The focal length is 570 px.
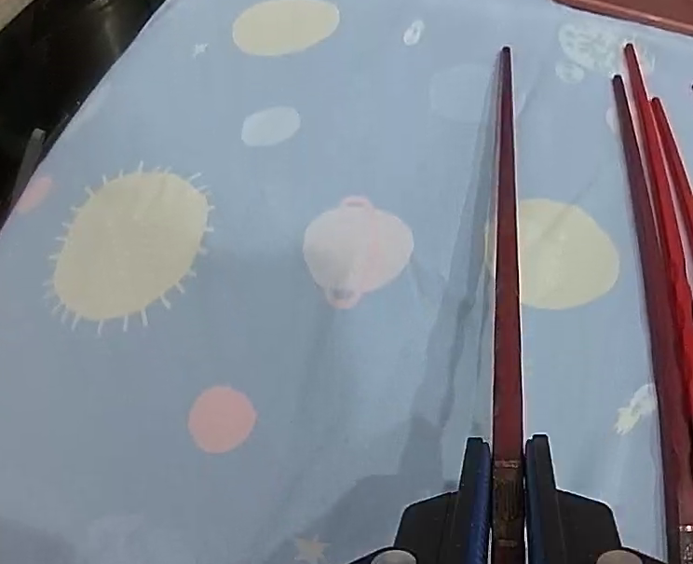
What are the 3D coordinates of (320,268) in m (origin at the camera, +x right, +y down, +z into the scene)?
(-0.008, -0.004, 0.180)

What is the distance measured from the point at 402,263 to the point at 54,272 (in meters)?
0.13

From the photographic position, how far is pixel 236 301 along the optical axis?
17.6cm

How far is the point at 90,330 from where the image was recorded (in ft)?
0.57

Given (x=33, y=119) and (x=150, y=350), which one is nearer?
(x=150, y=350)

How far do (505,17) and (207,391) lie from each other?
0.22 m

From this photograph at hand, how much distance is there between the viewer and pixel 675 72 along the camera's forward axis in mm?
235

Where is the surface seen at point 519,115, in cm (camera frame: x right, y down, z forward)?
(6.7, -6.8, 21.8)

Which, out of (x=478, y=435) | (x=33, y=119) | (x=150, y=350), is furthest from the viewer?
(x=33, y=119)

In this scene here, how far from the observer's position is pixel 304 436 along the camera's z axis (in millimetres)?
151

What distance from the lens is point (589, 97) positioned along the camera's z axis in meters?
0.22

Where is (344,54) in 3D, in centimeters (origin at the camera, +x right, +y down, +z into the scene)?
(-0.5, -10.1, 24.5)

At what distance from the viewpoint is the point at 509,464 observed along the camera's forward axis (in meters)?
0.12

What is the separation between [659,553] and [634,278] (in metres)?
0.09

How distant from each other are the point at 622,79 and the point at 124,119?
223 mm

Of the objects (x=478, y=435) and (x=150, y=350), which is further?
(x=150, y=350)

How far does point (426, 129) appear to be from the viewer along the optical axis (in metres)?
0.21

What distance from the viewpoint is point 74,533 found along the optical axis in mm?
140

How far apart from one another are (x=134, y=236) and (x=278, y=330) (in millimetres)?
68

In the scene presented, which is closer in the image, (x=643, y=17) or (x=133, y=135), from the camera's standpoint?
(x=133, y=135)

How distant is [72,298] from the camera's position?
183mm

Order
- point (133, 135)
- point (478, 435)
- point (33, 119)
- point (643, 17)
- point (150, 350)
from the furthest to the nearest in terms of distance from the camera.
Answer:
point (33, 119), point (643, 17), point (133, 135), point (150, 350), point (478, 435)

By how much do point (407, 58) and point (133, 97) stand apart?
0.413ft
